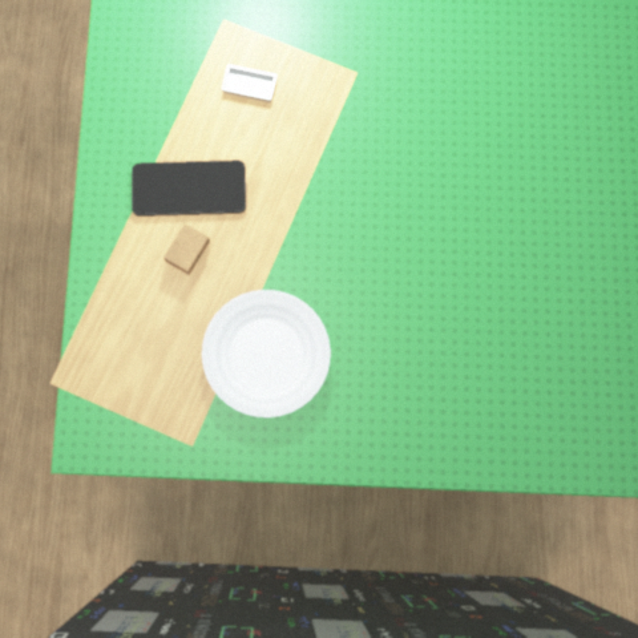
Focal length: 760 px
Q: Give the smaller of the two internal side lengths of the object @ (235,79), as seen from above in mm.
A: approx. 32 millimeters
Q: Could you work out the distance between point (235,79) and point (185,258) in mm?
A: approx. 267 millimeters
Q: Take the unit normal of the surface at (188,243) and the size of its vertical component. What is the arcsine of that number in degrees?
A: approx. 90°
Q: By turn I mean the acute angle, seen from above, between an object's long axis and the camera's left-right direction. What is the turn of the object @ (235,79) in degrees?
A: approx. 12°
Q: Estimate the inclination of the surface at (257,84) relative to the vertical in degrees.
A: approx. 90°
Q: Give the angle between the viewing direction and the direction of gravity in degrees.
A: approx. 11°
